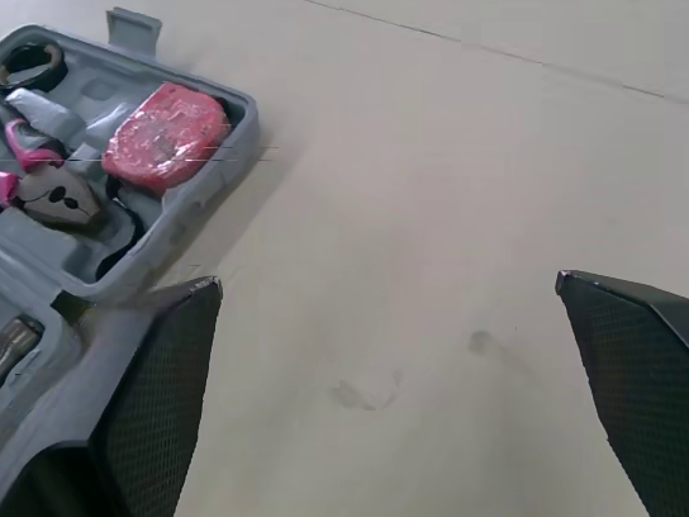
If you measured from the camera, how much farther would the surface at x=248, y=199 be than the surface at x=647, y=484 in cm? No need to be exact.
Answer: 18 cm.
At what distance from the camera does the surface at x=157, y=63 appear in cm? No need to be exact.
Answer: 26 cm.
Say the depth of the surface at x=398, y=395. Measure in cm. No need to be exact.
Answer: 18 cm.
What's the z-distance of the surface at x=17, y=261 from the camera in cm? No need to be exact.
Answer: 21 cm.
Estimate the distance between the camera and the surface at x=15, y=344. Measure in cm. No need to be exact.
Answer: 19 cm.
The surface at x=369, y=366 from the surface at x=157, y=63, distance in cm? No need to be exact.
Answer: 20 cm.
